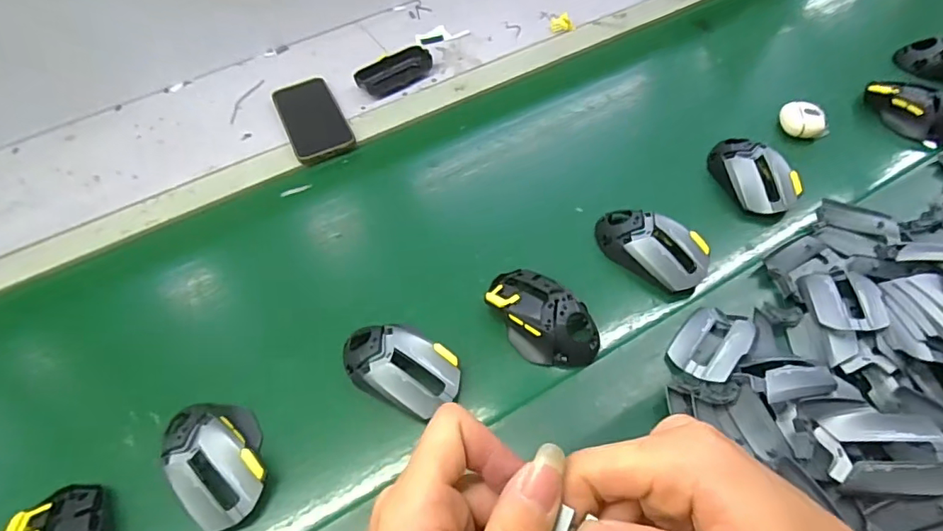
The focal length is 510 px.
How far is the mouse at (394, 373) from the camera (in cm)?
46.9
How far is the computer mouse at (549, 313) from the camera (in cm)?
48.9
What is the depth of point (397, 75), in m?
0.717
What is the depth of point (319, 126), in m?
0.686
